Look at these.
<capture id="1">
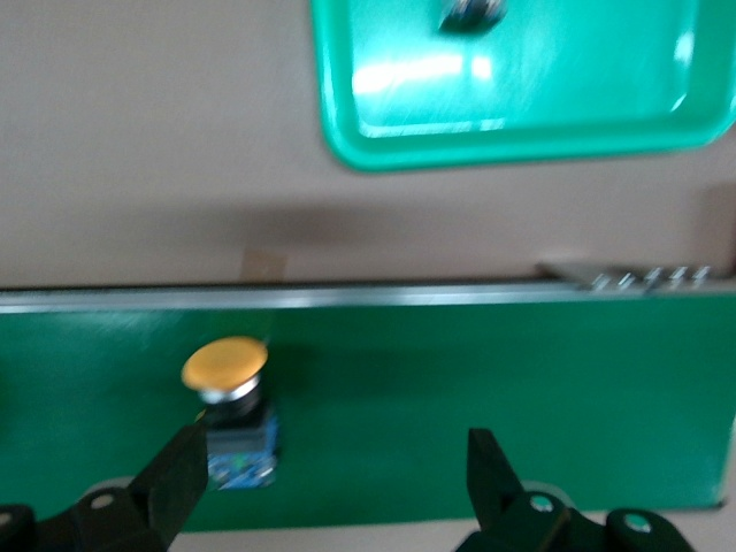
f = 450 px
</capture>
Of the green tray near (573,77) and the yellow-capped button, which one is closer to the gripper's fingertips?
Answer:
the yellow-capped button
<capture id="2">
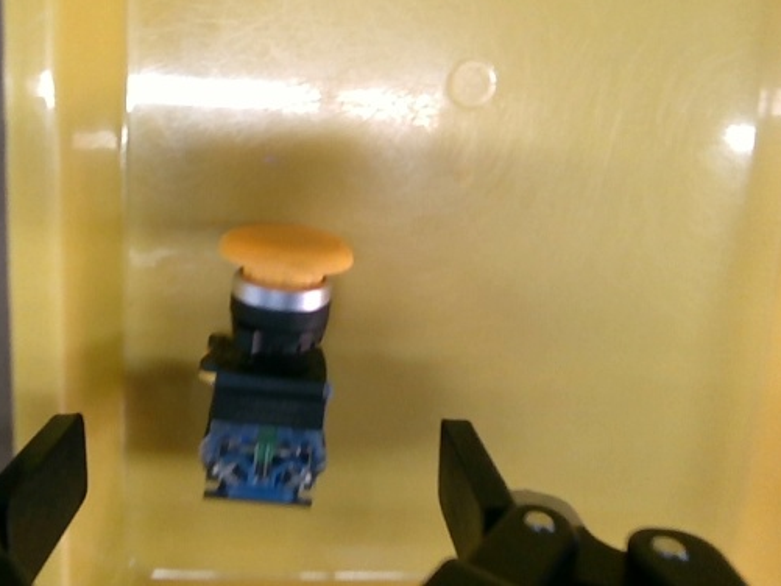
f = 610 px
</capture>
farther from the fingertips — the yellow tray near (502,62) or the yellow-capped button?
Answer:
the yellow tray
